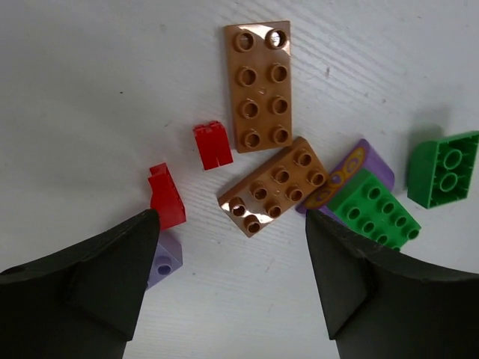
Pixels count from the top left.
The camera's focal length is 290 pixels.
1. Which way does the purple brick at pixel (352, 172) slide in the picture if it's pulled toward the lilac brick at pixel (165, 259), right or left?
Left
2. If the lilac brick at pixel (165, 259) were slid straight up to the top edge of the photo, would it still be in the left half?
Yes
